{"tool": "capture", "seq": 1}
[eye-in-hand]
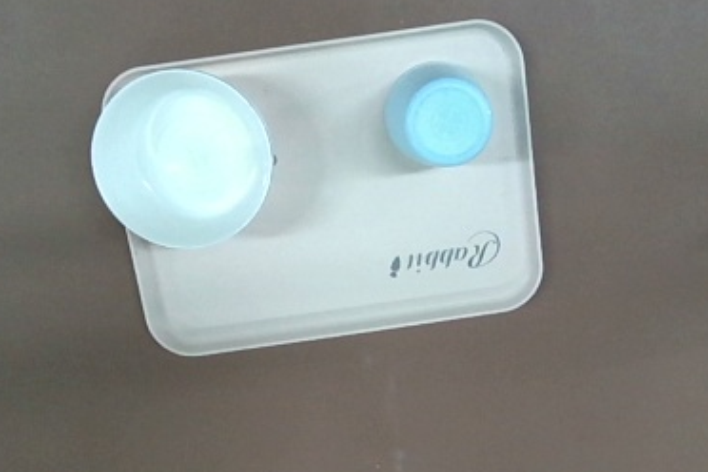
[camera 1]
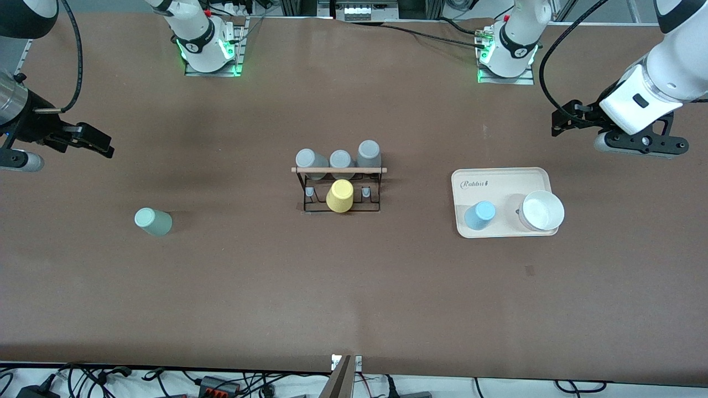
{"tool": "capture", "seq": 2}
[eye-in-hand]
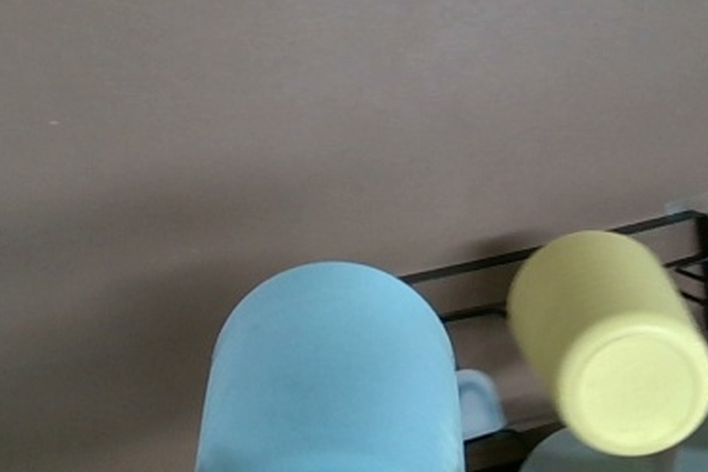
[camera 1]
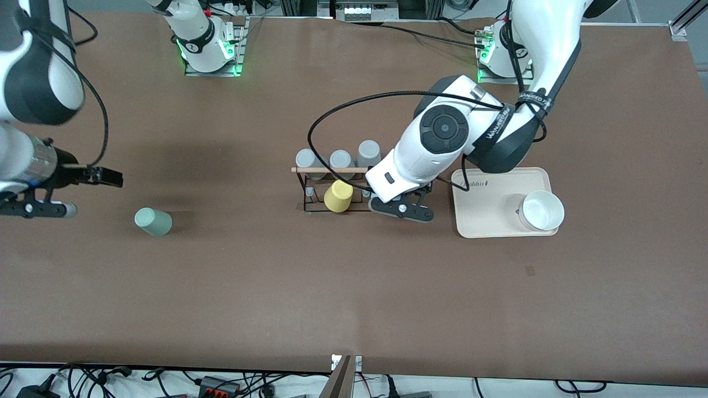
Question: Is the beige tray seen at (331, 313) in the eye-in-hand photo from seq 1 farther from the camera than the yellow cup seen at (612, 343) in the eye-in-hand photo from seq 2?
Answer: yes

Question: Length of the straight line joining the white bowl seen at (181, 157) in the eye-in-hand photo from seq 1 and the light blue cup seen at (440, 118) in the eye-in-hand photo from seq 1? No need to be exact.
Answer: 195mm

